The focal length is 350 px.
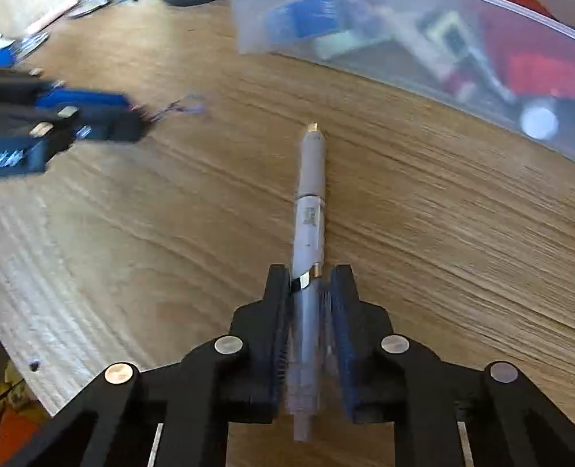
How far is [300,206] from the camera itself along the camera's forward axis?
0.14 meters

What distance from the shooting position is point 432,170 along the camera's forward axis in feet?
0.52

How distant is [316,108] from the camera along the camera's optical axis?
0.614 feet

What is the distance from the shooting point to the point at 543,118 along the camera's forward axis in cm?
14.6

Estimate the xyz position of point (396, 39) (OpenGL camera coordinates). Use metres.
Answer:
(0.058, 0.103, -0.162)

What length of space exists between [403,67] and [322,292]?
136mm

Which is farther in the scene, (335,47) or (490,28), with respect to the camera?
(335,47)

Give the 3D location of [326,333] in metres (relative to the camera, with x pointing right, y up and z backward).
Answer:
(0.013, -0.034, -0.117)

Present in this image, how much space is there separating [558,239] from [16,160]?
23.3cm

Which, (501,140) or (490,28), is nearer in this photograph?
(490,28)

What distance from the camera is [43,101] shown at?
150mm

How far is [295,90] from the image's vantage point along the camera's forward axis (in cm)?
19.8

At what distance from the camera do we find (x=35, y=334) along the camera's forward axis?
0.413 feet

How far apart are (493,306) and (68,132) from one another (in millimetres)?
194

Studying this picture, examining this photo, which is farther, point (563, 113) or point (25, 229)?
point (25, 229)

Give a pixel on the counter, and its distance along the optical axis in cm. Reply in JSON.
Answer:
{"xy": [485, 268], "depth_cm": 12.9}

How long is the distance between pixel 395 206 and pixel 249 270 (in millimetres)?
68

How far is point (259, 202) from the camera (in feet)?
0.51
